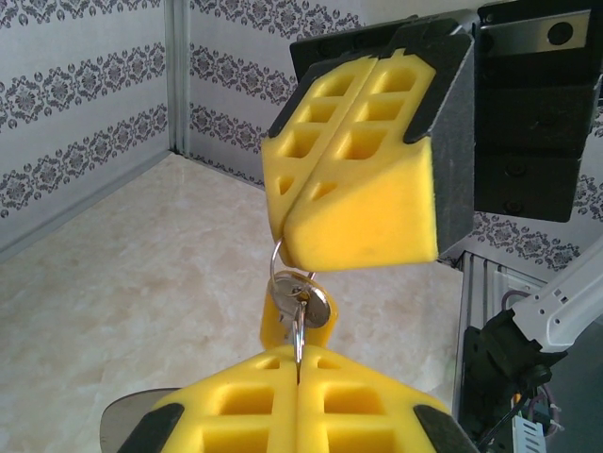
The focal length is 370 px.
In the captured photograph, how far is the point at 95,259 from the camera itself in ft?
2.007

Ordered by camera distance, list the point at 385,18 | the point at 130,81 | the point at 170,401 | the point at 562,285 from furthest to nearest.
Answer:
the point at 130,81, the point at 385,18, the point at 562,285, the point at 170,401

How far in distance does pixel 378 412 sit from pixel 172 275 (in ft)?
1.944

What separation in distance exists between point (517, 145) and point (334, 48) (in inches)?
2.85

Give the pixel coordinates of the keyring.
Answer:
(300, 330)

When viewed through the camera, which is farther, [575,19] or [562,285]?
[562,285]

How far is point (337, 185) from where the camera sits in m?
0.087

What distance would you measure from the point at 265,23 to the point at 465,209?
2.369 feet

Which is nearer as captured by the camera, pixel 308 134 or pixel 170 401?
pixel 170 401

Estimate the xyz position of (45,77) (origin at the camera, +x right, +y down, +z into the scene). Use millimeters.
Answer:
(-391, -237, 574)

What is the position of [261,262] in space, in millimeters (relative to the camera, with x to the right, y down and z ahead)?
(-61, 60, 673)

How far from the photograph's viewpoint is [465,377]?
55.7 cm

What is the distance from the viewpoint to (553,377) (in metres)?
0.592

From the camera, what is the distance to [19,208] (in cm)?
61.5

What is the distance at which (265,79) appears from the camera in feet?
2.532

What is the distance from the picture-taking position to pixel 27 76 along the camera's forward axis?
0.550 metres

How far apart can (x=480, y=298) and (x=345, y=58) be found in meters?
0.698

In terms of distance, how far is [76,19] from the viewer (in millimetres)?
583

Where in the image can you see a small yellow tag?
[275,326]
